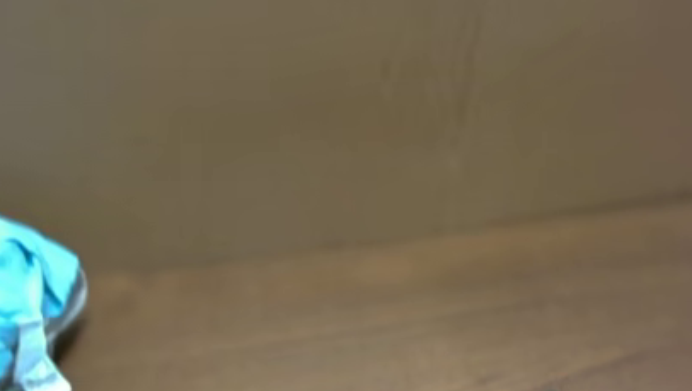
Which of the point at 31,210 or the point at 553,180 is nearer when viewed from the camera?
the point at 31,210

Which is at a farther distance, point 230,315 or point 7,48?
point 230,315

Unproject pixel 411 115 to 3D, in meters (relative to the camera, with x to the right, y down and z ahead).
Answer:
(0.073, -0.093, 0.665)

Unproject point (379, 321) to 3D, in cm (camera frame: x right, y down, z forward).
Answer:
(3.4, 13.5, 60.0)

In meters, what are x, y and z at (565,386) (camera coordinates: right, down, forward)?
(0.199, 0.177, 0.534)

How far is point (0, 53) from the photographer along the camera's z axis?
1.607ft

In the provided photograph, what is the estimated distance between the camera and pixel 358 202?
0.704 m

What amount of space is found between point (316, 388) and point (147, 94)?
33.7 centimetres

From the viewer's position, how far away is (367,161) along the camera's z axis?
679mm

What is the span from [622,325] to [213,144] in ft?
1.563

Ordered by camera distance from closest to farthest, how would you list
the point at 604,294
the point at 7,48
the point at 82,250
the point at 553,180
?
the point at 7,48 < the point at 82,250 < the point at 604,294 < the point at 553,180

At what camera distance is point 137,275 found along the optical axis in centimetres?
65.2

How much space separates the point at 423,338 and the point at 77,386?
346 millimetres

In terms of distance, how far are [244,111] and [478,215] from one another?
357 mm

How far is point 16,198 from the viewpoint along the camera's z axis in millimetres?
563

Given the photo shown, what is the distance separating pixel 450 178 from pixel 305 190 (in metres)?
0.190

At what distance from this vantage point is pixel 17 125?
1.725 feet

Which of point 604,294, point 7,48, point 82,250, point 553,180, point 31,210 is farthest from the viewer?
point 553,180

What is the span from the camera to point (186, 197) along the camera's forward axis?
0.627 meters

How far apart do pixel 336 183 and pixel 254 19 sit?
8.67 inches

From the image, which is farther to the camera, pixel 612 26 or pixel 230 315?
pixel 612 26

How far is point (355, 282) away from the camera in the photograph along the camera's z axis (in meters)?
0.661

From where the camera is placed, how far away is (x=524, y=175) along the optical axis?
0.765 metres
